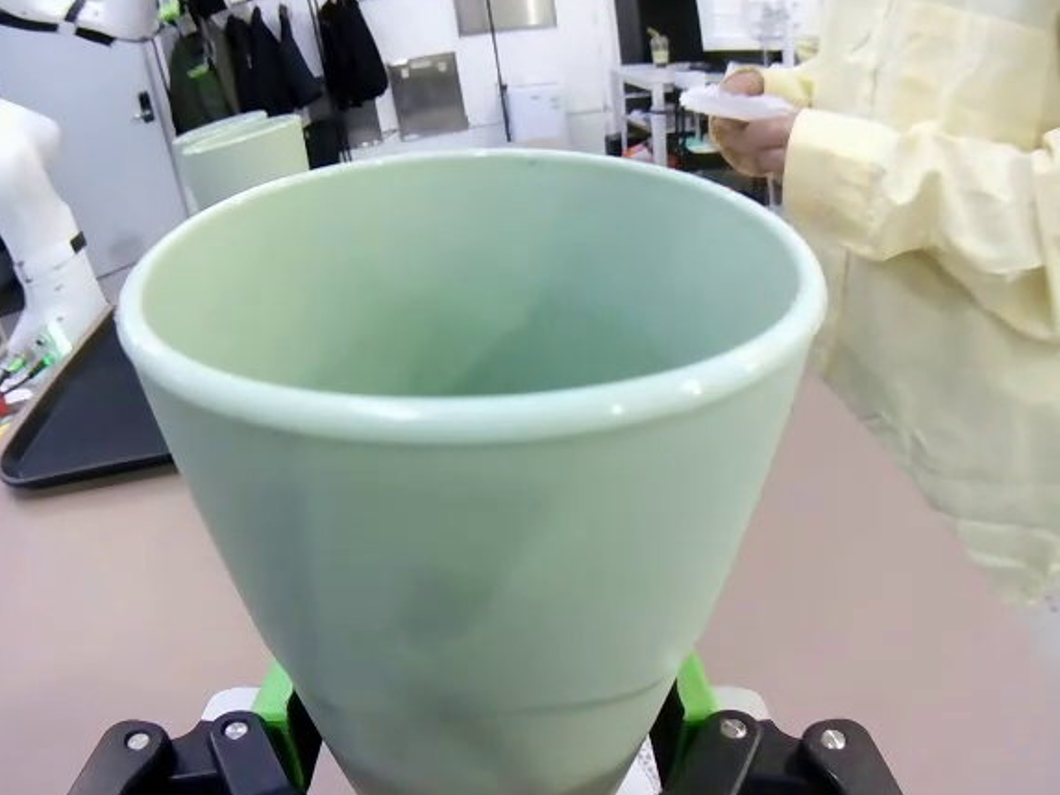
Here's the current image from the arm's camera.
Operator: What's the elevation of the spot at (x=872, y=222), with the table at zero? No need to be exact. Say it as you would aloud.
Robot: seventy-four millimetres
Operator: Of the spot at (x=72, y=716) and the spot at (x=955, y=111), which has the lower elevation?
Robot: the spot at (x=72, y=716)
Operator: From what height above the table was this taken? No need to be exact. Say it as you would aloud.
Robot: two hundred seven millimetres
